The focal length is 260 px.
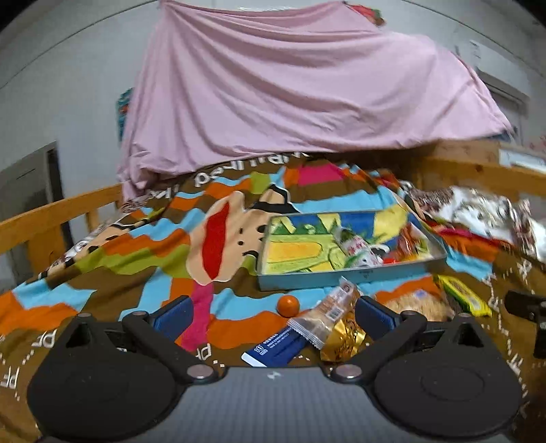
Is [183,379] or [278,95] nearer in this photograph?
[183,379]

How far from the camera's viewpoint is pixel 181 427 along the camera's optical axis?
1.50 inches

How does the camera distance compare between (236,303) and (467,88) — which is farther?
(467,88)

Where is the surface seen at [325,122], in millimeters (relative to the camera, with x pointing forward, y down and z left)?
(782, -383, -171)

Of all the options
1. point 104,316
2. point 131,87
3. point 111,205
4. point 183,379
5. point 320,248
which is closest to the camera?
point 183,379

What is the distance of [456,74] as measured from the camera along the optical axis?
63.5cm

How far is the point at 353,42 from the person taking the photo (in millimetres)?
692

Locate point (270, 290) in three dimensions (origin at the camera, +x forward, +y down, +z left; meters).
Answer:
(0.427, 0.094, 0.007)

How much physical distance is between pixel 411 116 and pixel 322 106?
31.5cm

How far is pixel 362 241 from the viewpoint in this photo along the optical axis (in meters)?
0.457

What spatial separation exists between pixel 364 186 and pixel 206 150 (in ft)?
1.858

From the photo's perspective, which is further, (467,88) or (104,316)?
(467,88)

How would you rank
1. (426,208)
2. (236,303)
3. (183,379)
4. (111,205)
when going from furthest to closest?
(111,205), (426,208), (236,303), (183,379)

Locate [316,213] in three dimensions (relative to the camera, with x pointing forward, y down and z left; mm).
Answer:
(629, -58, -105)

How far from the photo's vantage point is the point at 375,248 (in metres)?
0.500

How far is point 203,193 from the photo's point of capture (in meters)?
0.658

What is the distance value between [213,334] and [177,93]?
1.003 meters

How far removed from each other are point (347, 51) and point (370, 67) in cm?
10.2

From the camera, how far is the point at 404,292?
1.144ft

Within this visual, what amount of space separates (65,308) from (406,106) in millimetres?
1018

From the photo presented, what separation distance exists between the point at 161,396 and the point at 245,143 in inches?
33.81

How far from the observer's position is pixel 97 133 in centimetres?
100.5

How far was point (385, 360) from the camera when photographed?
0.062 m
